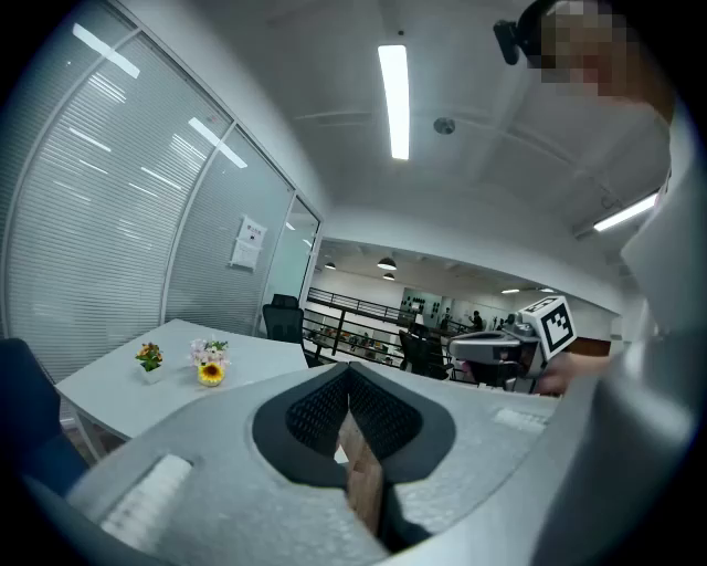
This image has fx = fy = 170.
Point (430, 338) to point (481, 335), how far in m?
1.8 m
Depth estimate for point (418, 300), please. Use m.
4.4 m
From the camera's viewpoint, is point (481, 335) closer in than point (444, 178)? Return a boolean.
True
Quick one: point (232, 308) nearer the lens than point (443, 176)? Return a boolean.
True
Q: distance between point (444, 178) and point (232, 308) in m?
3.8 m
